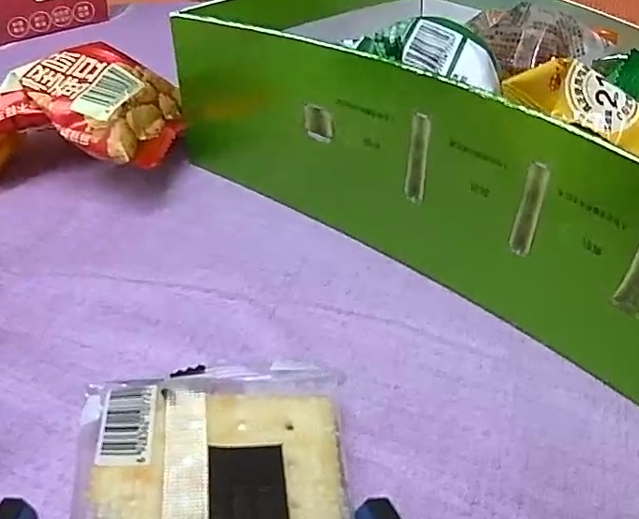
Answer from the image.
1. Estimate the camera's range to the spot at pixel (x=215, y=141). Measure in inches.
Looks like 8.9 in.
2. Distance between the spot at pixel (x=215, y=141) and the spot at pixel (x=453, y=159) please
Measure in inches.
The distance is about 4.1 in.
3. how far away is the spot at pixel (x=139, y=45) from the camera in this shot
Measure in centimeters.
About 38.8 cm from the camera.
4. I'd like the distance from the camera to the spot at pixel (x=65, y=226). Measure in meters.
I'd say 0.206 m.
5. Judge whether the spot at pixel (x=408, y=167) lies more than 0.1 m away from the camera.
Yep
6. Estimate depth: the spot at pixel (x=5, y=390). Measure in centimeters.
14.2 cm, roughly.
